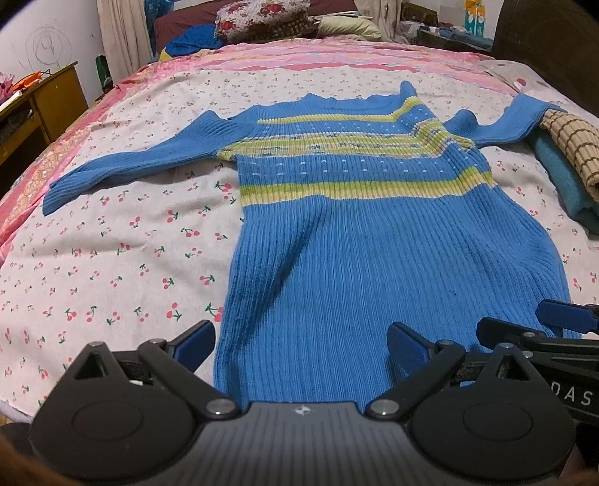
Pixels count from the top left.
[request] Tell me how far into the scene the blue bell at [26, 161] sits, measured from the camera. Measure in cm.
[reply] can't see any blue bell
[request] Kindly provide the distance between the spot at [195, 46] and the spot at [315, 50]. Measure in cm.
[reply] 123.2 centimetres
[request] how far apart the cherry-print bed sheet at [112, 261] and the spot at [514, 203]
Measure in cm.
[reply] 44.3 centimetres
